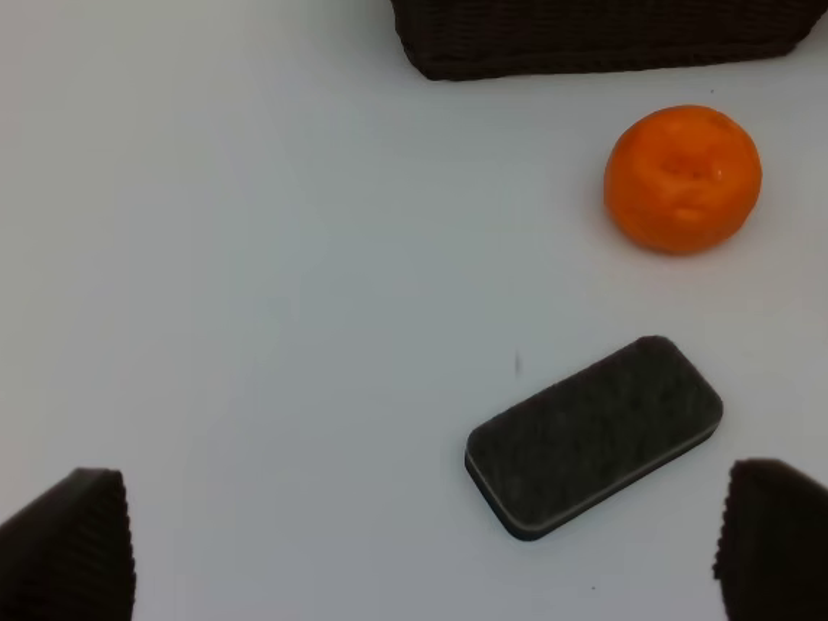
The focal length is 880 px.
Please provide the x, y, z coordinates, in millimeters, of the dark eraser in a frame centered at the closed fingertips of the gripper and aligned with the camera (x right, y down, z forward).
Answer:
[81, 36, 255]
